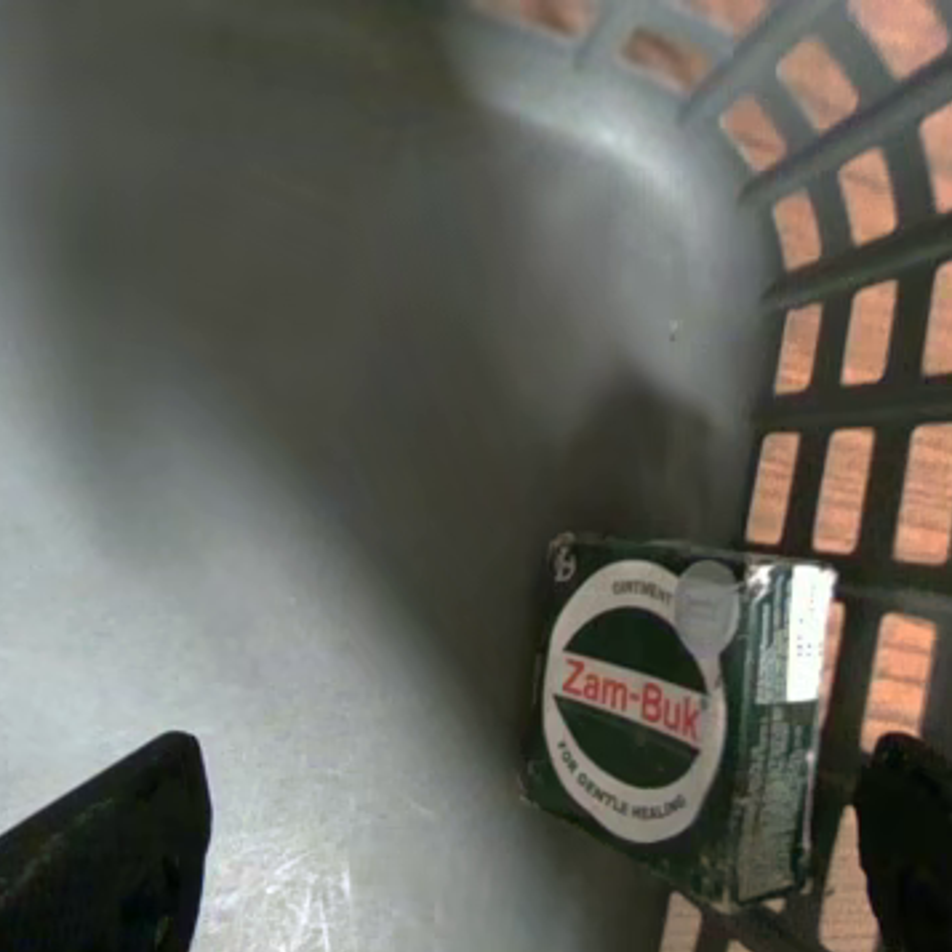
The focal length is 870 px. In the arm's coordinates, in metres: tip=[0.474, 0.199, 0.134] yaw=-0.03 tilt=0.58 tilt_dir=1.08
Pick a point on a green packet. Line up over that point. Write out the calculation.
Green packet: at (676, 708)
Going straight down, the gripper lands at: (384, 651)
Offset right in the picture ≈ 0.049 m
Offset up in the picture ≈ -0.006 m
Picture right, in the arm's axes = (cos(yaw), sin(yaw)) = (cos(-0.03), sin(-0.03)) = (1.000, -0.030)
Picture up, in the arm's axes = (-sin(yaw), cos(yaw)) = (0.030, 1.000)
Move = offset right × picture right + offset up × picture up = 0.049 × (1.000, -0.030) + (-0.006) × (0.030, 1.000) = (0.049, -0.007) m
New position = tip + move = (0.474, 0.199) + (0.049, -0.007) = (0.523, 0.192) m
Length of the move = √(0.049² + (-0.007)²) = 0.049 m
Lined up already (within 0.02 m)? 0.049 ≥ 0.02, so no
